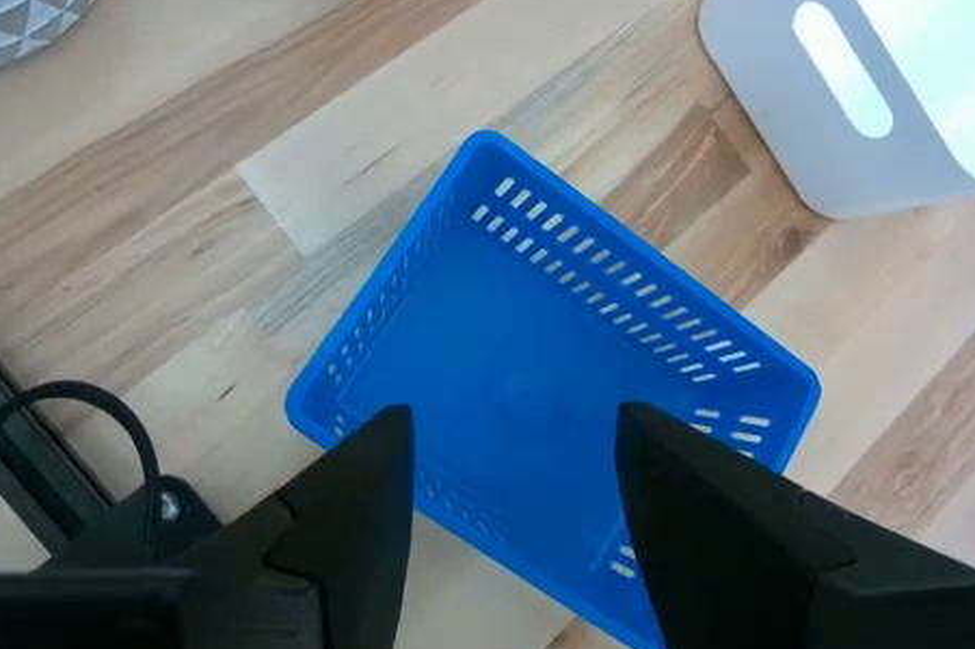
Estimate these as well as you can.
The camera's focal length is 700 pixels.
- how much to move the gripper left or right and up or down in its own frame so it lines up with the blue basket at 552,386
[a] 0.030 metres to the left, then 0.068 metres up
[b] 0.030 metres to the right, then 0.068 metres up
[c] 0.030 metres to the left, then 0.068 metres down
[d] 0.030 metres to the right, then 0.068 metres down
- d
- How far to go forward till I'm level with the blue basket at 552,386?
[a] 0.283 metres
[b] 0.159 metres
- b
